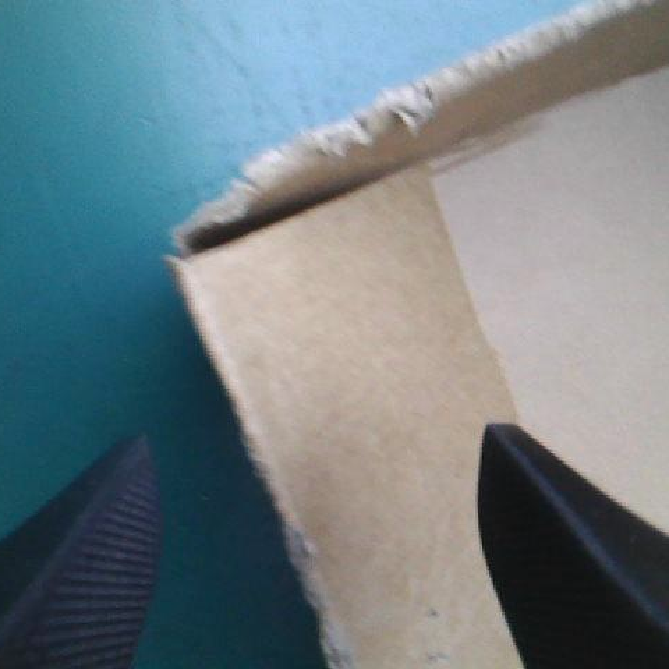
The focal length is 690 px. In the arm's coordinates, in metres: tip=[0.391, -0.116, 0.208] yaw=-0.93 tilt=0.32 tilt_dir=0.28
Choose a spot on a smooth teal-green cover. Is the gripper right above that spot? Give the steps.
Smooth teal-green cover: pixel (48, 133)
Where the gripper would land: (274, 372)
Offset right in the image: about -0.070 m
Offset up in the image: about 0.081 m
Image right, in the arm's axes = (cos(yaw), sin(yaw)) = (cos(-0.93), sin(-0.93)) = (0.598, -0.802)
Image up, in the arm's axes = (-sin(yaw), cos(yaw)) = (0.802, 0.598)
Move = offset right * image right + offset up * image up = -0.070 * (0.598, -0.802) + 0.081 * (0.802, 0.598) = (0.023, 0.105) m
Target = tip + move = (0.391, -0.116) + (0.023, 0.105) = (0.414, -0.011) m
Distance to move = sqrt(0.023^2 + 0.105^2) = 0.107 m
Lined up (within 0.02 m)? 0.107 >= 0.02, so no
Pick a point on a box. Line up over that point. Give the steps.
Box: pixel (521, 243)
Where the gripper would land: (274, 372)
Offset right in the image: about 0.087 m
Offset up in the image: about 0.041 m
Image right, in the arm's axes = (cos(yaw), sin(yaw)) = (cos(-0.93), sin(-0.93)) = (0.598, -0.802)
Image up, in the arm's axes = (-sin(yaw), cos(yaw)) = (0.802, 0.598)
Move = offset right * image right + offset up * image up = 0.087 * (0.598, -0.802) + 0.041 * (0.802, 0.598) = (0.085, -0.045) m
Target = tip + move = (0.391, -0.116) + (0.085, -0.045) = (0.476, -0.161) m
Distance to move = sqrt(0.085^2 + (-0.045)^2) = 0.096 m
Lined up before the move (within 0.02 m)? 0.096 >= 0.02, so no
